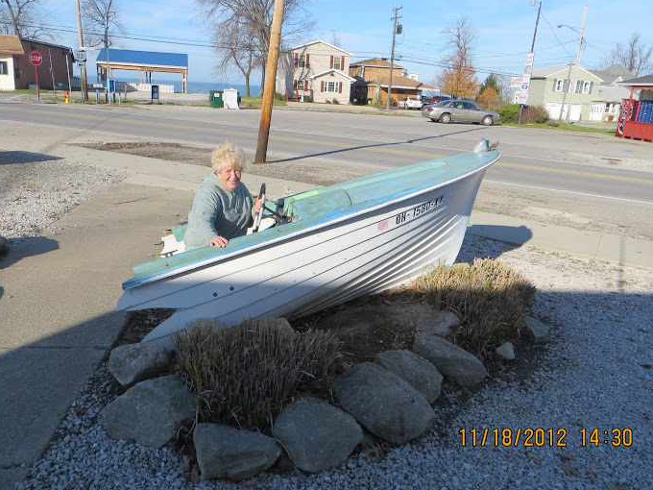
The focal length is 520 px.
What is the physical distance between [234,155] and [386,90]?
66.7 meters

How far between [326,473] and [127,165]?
9.71 meters

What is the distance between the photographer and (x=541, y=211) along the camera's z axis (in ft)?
30.5

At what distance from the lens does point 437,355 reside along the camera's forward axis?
3.65 metres

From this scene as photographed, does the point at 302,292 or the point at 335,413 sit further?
the point at 302,292

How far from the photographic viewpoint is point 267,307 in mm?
3695

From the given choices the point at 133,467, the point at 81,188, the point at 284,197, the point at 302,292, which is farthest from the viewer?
the point at 81,188

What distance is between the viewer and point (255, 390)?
9.50ft

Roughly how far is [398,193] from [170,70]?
60.3 m

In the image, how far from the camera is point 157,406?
2847mm

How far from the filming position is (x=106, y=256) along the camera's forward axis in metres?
5.48

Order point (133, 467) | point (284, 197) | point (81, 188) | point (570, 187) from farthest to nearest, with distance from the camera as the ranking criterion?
point (570, 187), point (81, 188), point (284, 197), point (133, 467)

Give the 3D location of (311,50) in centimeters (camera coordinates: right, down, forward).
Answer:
(-174, -2267, 5986)

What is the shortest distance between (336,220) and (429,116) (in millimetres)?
31554

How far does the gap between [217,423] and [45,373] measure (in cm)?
131

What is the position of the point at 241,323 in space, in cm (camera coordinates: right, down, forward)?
(-56, 51, 336)

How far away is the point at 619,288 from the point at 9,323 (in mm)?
5988

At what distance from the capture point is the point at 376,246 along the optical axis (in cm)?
409

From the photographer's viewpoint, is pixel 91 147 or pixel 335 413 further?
pixel 91 147

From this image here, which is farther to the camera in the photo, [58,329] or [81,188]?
[81,188]

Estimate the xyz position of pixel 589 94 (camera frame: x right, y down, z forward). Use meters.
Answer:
(31.51, -18.05, 62.46)

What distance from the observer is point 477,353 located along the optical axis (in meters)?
4.04

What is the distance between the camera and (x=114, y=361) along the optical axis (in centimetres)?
319
